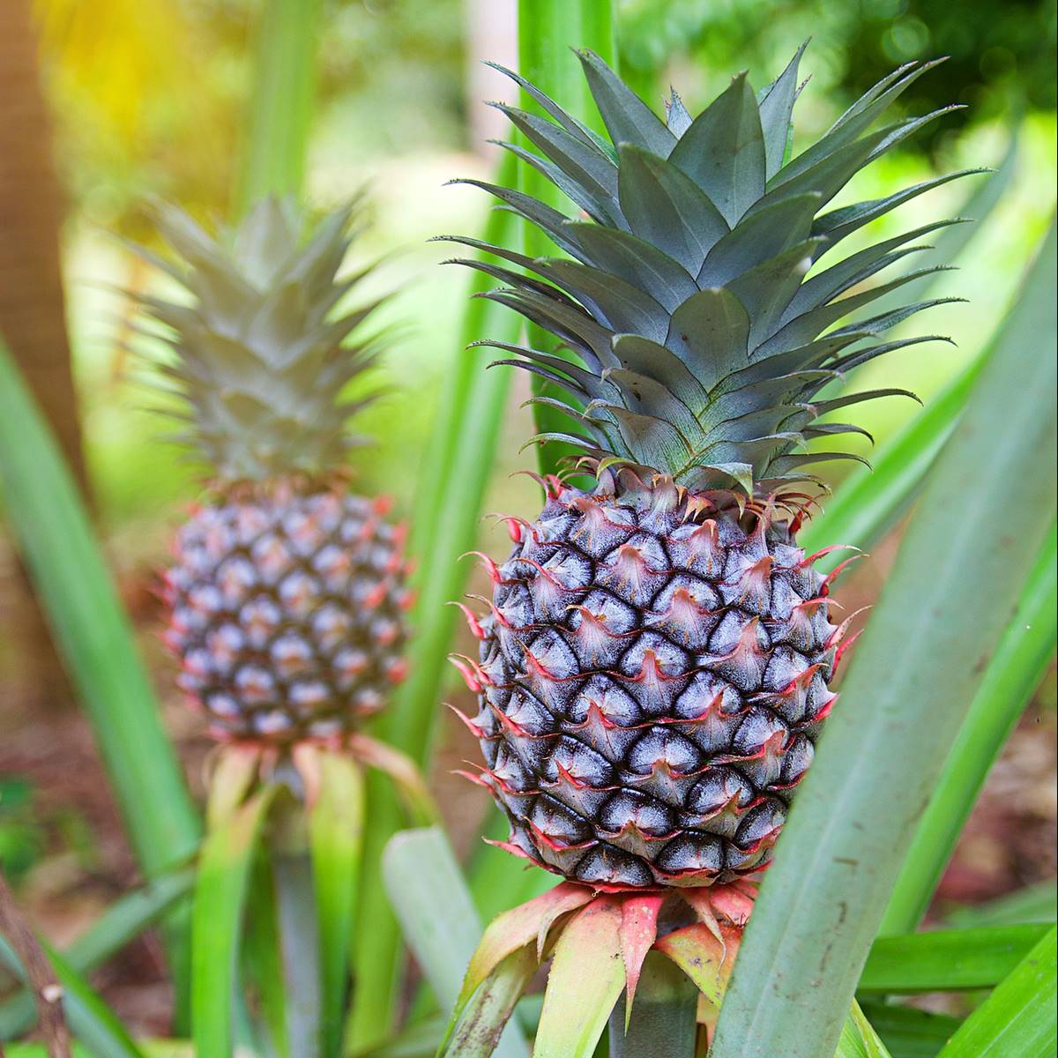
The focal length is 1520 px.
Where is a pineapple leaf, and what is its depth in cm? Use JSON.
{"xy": [726, 150], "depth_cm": 54.0}
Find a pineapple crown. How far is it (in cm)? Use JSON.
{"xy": [704, 274], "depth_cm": 55.9}
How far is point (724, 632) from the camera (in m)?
0.549
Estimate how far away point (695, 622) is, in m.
0.549
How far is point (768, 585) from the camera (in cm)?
55.7
